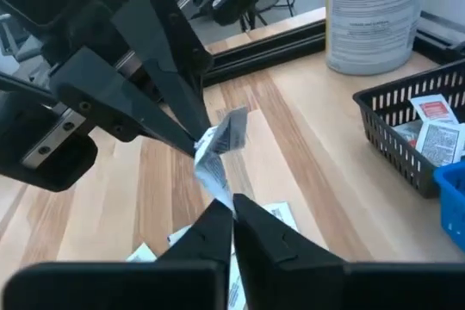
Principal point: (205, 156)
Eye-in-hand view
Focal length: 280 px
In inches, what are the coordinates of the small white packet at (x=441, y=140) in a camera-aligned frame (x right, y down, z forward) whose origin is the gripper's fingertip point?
(7.7, -1.2, 5.2)
